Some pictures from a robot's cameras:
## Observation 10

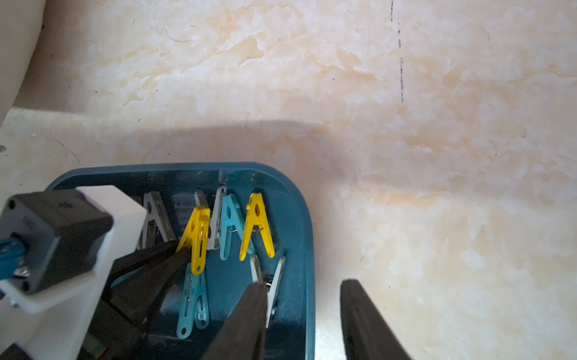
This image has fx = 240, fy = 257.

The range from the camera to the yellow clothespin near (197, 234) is 235 millimeters.
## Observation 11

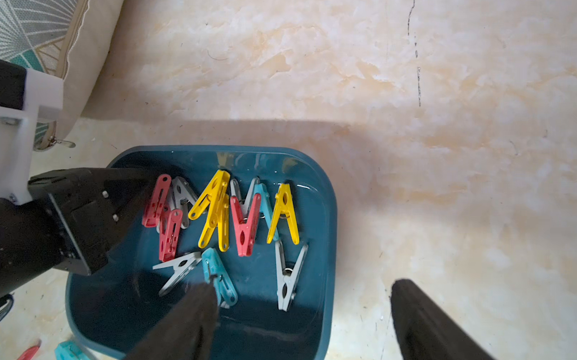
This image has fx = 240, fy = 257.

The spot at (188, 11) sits 368 millimeters from the camera.
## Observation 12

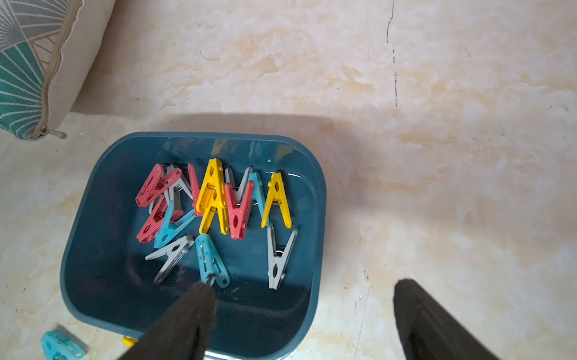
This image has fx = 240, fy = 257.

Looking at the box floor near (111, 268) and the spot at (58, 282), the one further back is the spot at (58, 282).
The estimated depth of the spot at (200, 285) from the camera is 91 millimeters.
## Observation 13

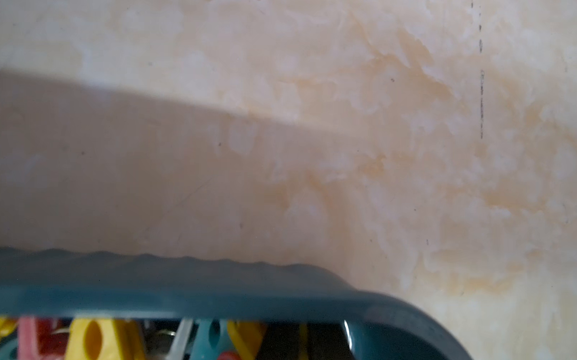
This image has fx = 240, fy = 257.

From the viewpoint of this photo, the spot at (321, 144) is 128 millimeters away.
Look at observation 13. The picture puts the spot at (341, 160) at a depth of 130 millimeters.
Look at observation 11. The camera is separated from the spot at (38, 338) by 321 millimeters.
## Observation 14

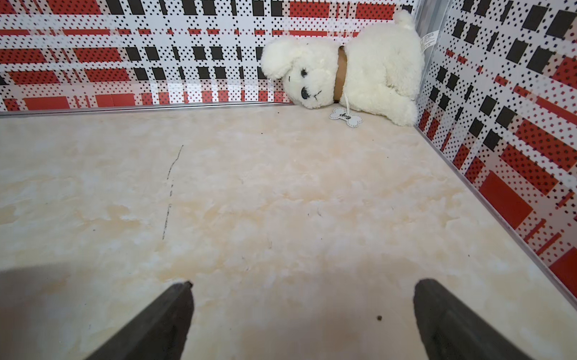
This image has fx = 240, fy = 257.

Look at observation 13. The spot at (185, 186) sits 115 millimeters from the camera.
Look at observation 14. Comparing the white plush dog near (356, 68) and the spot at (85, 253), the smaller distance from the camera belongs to the spot at (85, 253).
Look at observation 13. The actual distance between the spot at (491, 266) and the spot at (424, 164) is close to 76 millimeters.
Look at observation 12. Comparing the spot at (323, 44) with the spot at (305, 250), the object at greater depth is the spot at (323, 44).
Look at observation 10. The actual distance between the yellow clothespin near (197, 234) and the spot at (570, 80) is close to 363 millimeters.
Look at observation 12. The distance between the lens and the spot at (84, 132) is 372 millimeters.
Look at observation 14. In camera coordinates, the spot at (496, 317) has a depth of 192 millimeters.
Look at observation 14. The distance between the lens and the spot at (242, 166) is 318 millimeters.
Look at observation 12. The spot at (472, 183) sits 225 millimeters from the camera.
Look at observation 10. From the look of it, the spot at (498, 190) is 199 millimeters from the camera.
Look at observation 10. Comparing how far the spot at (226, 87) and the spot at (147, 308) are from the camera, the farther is the spot at (226, 87).
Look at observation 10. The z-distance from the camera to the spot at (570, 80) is 197 millimeters.
